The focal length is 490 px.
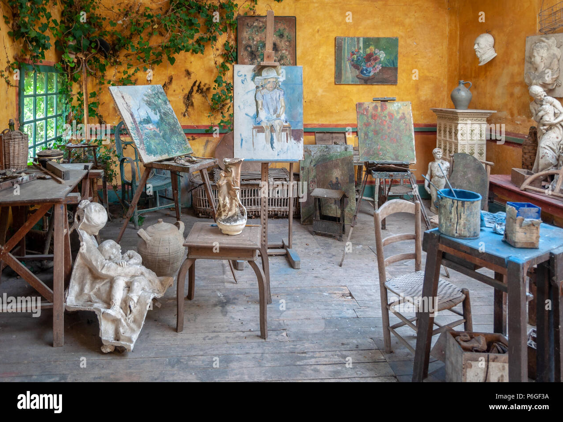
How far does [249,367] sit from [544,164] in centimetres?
391

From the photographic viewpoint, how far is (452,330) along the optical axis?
2.79 meters

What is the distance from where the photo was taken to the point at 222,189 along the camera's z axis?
3505 millimetres

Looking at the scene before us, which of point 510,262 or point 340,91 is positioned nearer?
point 510,262

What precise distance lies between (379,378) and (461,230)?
1039mm

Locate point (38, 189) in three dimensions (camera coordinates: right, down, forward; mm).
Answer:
(-1648, -144, 3347)

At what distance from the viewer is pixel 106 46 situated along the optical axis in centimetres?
654

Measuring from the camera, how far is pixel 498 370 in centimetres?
252

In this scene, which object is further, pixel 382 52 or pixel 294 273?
pixel 382 52

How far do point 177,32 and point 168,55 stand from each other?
33 centimetres

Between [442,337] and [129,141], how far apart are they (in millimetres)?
5236

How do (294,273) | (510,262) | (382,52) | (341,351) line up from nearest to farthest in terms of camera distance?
(510,262) → (341,351) → (294,273) → (382,52)

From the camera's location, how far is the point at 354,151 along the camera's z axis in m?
6.98

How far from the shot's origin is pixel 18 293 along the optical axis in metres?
3.95

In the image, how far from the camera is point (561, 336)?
2412mm

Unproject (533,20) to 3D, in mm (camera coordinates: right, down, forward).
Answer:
(2858, -2156, 5561)

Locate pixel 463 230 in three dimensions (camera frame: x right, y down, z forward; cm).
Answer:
(92, 10, 249)

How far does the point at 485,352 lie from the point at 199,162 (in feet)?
9.49

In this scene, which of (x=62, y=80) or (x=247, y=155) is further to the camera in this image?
(x=62, y=80)

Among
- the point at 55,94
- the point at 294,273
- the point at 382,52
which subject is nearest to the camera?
the point at 294,273

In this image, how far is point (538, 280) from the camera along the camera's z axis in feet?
8.06

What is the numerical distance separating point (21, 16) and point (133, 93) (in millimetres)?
1273

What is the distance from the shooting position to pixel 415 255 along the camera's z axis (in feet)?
10.8
